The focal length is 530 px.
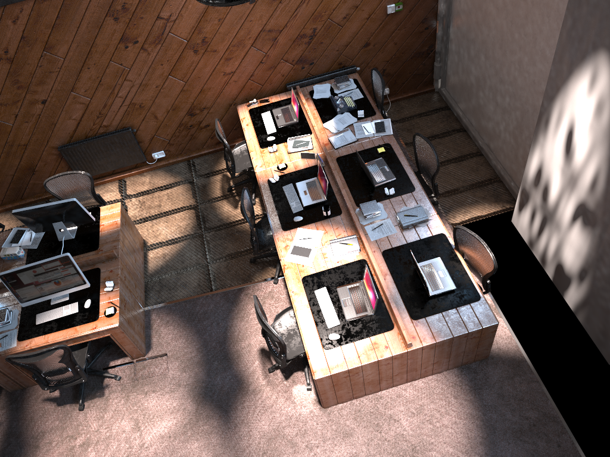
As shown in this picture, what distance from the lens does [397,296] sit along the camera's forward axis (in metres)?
5.06

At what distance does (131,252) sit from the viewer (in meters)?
6.32

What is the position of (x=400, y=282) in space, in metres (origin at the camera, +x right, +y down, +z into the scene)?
(0.93, 0.52, 5.14)

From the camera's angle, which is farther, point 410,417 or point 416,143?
point 416,143

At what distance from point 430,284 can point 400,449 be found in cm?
155

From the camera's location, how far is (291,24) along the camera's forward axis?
6.68m

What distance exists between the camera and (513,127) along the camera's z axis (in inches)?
242

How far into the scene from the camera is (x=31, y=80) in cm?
639

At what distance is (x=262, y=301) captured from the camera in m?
6.10

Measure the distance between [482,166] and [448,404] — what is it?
325 centimetres

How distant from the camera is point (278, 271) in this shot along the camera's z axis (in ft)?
20.4

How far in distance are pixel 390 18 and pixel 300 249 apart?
3.52m

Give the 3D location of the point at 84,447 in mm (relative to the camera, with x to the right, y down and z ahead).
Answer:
(-2218, 2200, 5309)

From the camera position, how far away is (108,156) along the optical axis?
7375 millimetres

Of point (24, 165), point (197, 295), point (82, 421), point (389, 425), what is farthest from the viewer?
point (24, 165)

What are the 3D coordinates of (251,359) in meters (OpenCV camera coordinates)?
(-0.58, 1.41, 5.66)

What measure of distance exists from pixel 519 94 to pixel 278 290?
3474 millimetres

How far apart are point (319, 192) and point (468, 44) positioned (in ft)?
9.18

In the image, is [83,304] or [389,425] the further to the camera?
[83,304]

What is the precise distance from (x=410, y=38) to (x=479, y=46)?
116 centimetres

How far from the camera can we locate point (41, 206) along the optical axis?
571cm

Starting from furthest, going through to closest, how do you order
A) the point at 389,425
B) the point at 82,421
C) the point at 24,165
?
the point at 24,165 → the point at 82,421 → the point at 389,425

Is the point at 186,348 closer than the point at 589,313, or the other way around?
the point at 589,313
